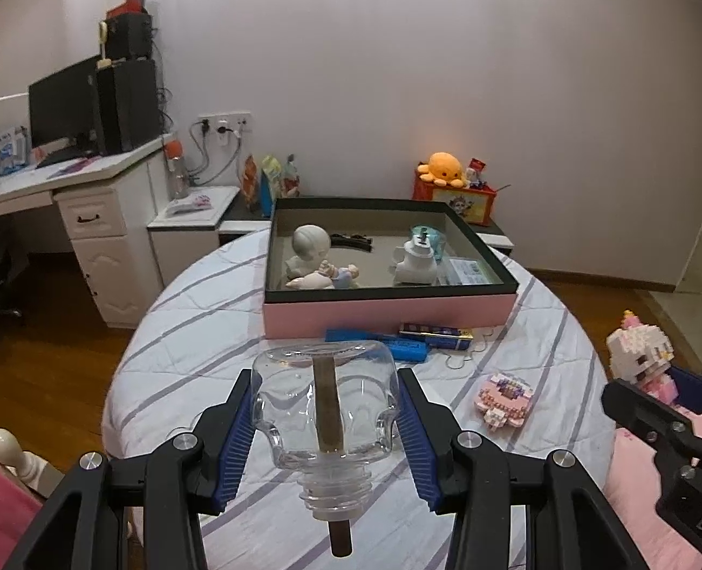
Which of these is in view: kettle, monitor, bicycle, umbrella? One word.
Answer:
Monitor
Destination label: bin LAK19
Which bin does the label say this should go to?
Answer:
Bin LAK19
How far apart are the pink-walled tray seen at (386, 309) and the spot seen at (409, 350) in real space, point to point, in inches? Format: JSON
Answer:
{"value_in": 1.8}
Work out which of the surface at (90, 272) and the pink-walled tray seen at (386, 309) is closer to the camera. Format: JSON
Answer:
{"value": "pink-walled tray seen at (386, 309)"}
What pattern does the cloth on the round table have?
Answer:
It's white with grey stripes.
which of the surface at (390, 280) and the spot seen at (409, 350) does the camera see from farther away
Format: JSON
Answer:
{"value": "surface at (390, 280)"}
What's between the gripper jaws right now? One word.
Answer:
Bottle
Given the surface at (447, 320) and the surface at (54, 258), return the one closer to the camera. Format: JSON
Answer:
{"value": "surface at (447, 320)"}
